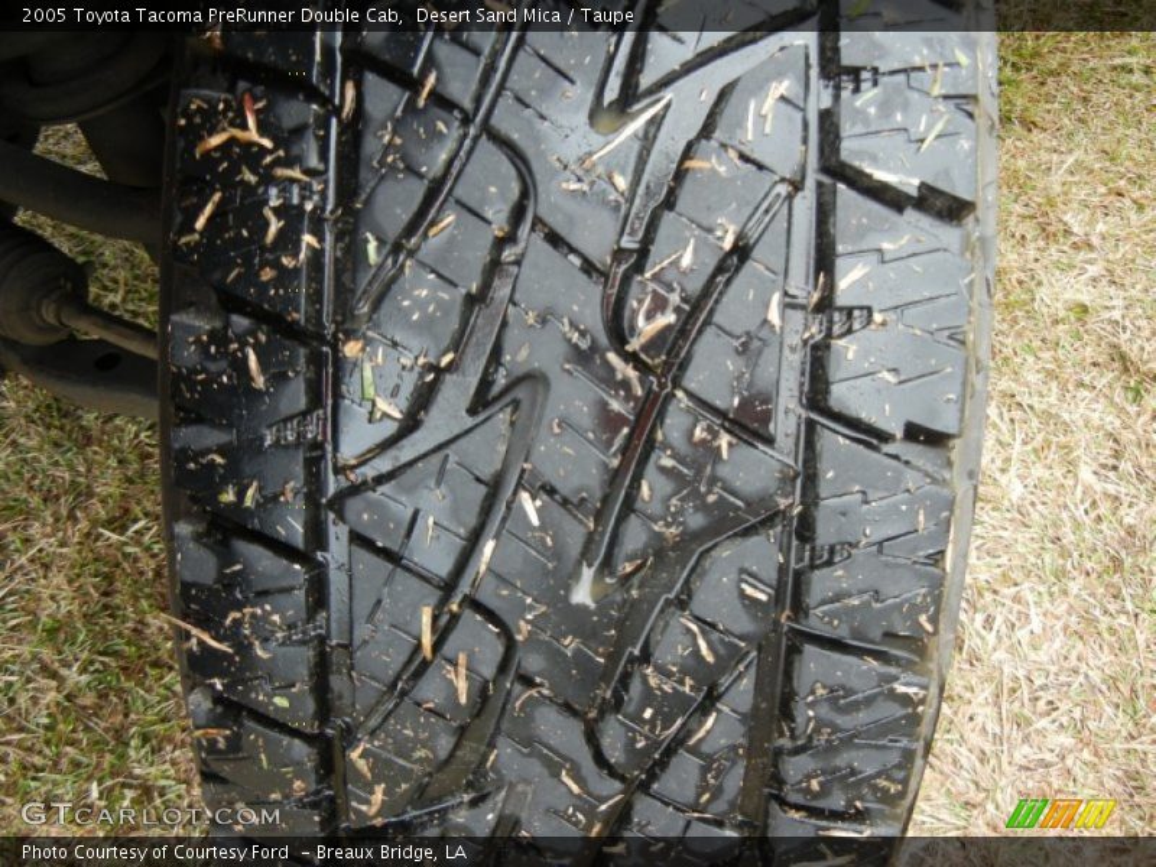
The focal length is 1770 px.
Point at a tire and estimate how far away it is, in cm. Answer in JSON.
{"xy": [572, 421], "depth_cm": 51.9}
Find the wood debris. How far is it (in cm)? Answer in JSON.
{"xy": [627, 132], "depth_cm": 51.2}
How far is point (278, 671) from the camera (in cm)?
53.7
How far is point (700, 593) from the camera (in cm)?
52.9
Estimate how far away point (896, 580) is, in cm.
53.1
